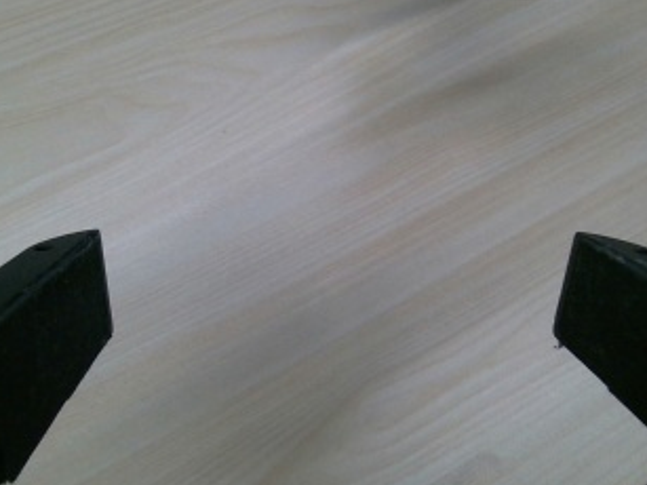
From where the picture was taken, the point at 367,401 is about 17.9 cm away.
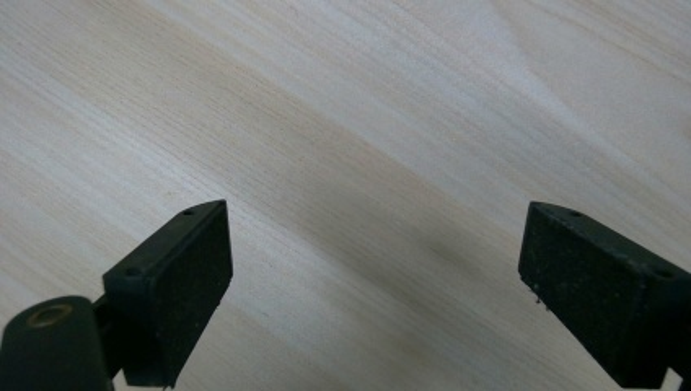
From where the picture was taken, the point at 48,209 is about 14.5 cm away.
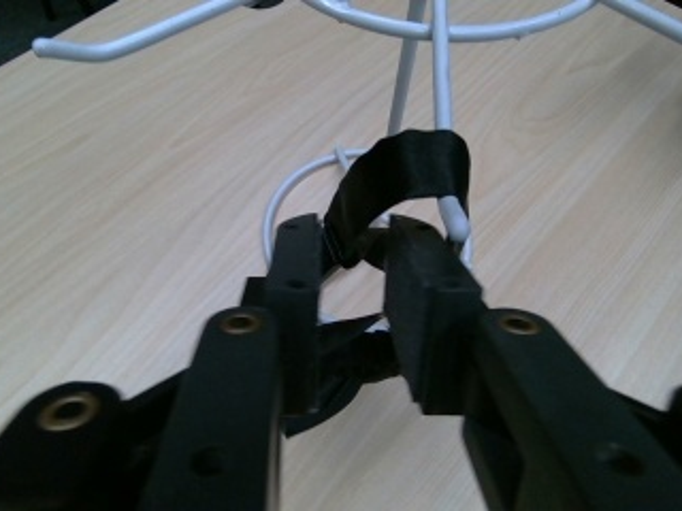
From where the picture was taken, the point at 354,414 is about 26.1 cm away.
